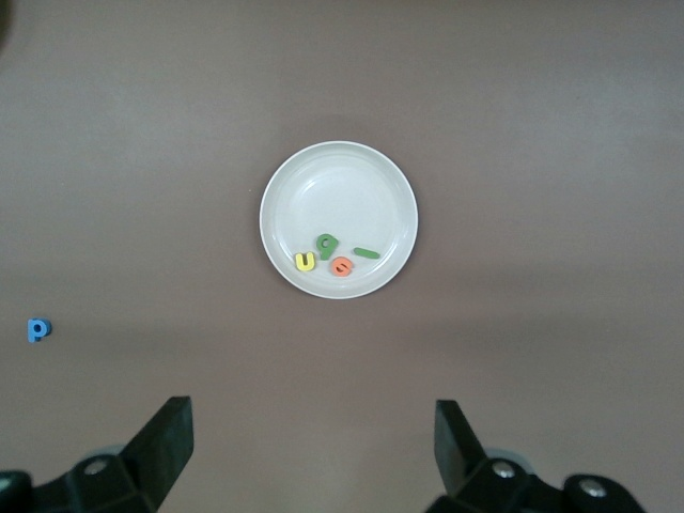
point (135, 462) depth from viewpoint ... 11.3 cm
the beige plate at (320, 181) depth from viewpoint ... 52.9 cm
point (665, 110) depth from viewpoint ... 51.9 cm
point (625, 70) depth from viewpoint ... 51.0 cm
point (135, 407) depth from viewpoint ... 58.8 cm
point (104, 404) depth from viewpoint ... 58.7 cm
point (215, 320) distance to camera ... 56.5 cm
